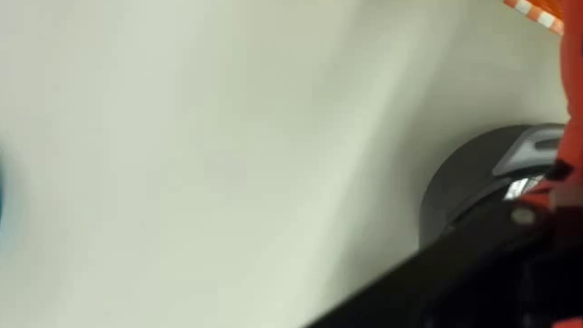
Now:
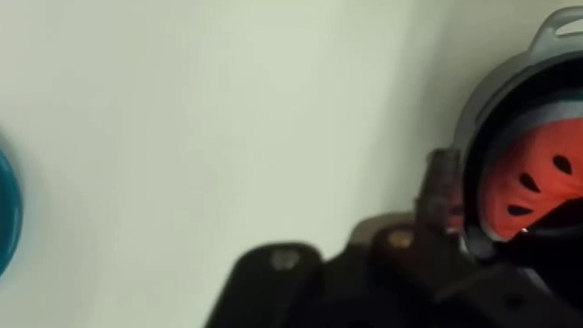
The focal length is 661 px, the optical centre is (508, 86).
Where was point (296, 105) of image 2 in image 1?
[278, 144]
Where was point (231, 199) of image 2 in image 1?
[202, 223]
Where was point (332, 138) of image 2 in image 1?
[307, 178]
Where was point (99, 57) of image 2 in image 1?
[91, 74]
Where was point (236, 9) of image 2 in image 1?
[232, 46]
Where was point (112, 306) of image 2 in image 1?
[75, 307]
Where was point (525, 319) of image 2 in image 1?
on the gripper
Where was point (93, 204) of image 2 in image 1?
[68, 211]
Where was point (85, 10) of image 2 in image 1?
[82, 28]
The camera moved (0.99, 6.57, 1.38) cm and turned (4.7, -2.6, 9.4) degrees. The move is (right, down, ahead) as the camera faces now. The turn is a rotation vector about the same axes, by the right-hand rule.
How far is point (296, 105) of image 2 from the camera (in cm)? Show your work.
In image 1: (278, 144)
Lens distortion: small
With the camera's turn undone = (278, 144) rotated by (-4.7, 2.6, -9.4) degrees = (325, 232)
Parallax in y = 232 - 105 = 127 px
Pixels from centre = 232 - 86 = 146 px
Depth = (focal length × move down - pixels from centre × move ahead) / parallax = (661 × 6.57 - 146 × 1.38) / 127 = (4342.77 - 201.48) / 127 = 4141.29 / 127 = 32.6 cm
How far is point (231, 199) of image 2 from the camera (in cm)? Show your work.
In image 1: (202, 223)
Lens distortion: small
With the camera's turn undone = (202, 223) rotated by (-4.7, 2.6, -9.4) degrees = (262, 324)
Parallax in y = 324 - 199 = 125 px
Pixels from centre = 324 - 86 = 238 px
Depth = (focal length × move down - pixels from centre × move ahead) / parallax = (661 × 6.57 - 238 × 1.38) / 125 = (4342.77 - 328.44) / 125 = 4014.33 / 125 = 32.1 cm
